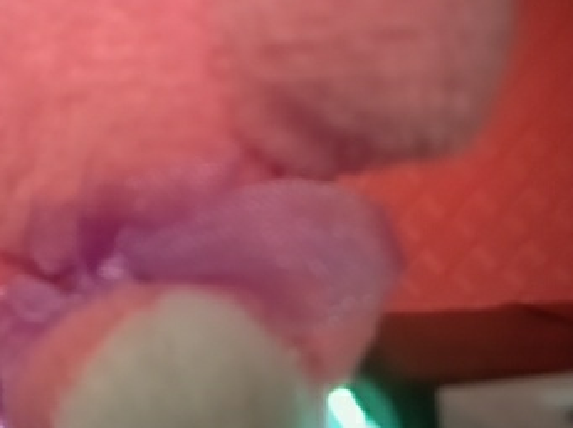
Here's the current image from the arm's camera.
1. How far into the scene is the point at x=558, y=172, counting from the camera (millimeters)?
About 133 millimeters from the camera.
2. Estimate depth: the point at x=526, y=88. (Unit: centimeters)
Its depth is about 13.1 centimeters.
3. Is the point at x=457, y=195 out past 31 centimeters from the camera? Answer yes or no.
no
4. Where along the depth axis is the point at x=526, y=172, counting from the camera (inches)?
I'd say 5.2 inches.
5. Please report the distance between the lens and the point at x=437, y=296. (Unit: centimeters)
It's roughly 12.7 centimeters from the lens.
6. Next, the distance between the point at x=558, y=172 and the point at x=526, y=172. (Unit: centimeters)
approx 0.8 centimeters
